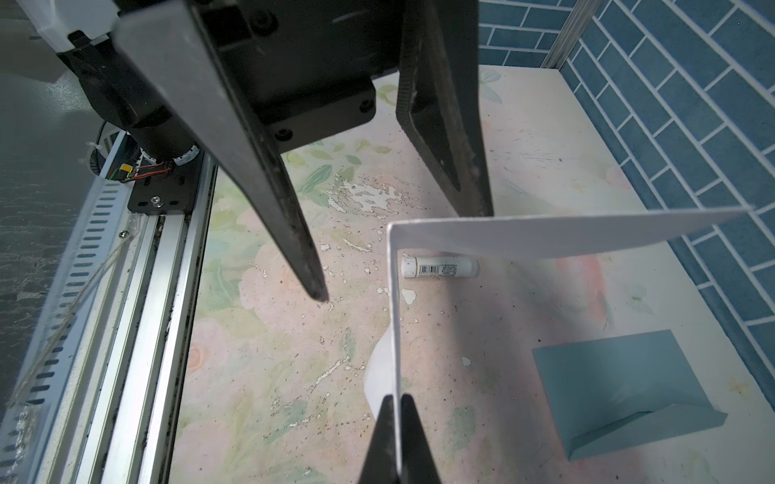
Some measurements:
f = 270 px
<question>To tow the teal envelope at (621, 385) further from the centre of the photo, which side of it should the rope be tied to, right or left?
a. left
b. right</question>
<answer>b</answer>
<question>Scanning the photo from the right edge inward, does the teal envelope at (621, 385) show up later than the white glue stick at (440, 266)?
a. no
b. yes</question>
<answer>a</answer>
<question>If a vertical line through the gripper splits the frame and I delete the piece holding the white glue stick at (440, 266), is it the left or right piece that gets deleted?
a. left
b. right</question>
<answer>b</answer>
